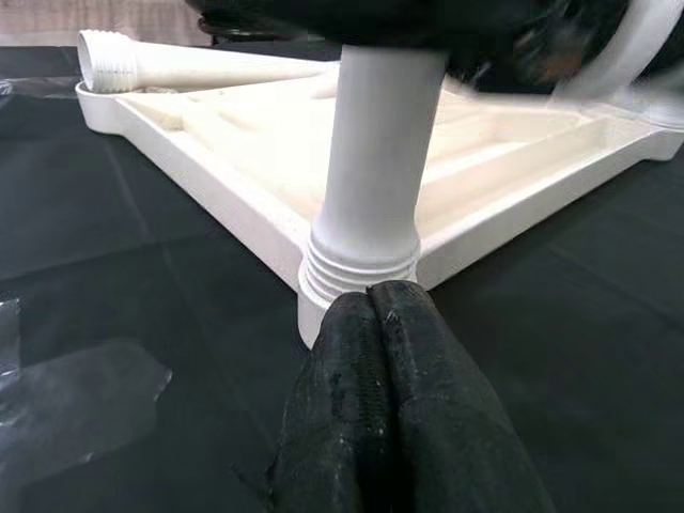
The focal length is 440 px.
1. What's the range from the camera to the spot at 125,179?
29.2 cm or so.
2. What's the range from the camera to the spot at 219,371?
17.2 cm or so.
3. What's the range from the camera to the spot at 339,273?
15.6 cm or so.
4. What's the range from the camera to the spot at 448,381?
6.1 cm or so.
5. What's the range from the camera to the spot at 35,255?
21.8 cm or so.
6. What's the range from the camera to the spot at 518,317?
21.1 cm or so.
